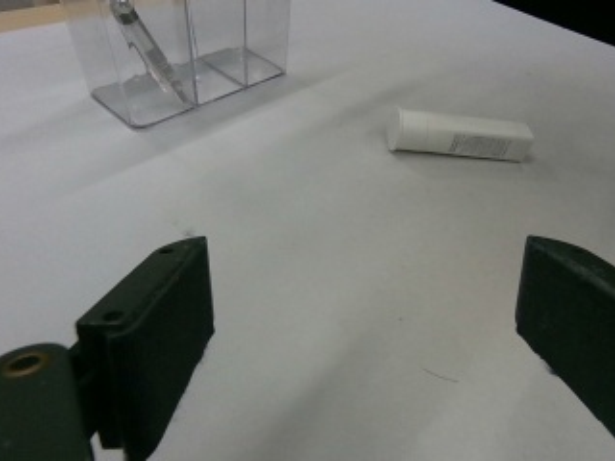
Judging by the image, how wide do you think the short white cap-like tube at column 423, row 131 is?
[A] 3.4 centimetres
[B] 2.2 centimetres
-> B
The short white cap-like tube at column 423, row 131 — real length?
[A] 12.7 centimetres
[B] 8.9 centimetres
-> B
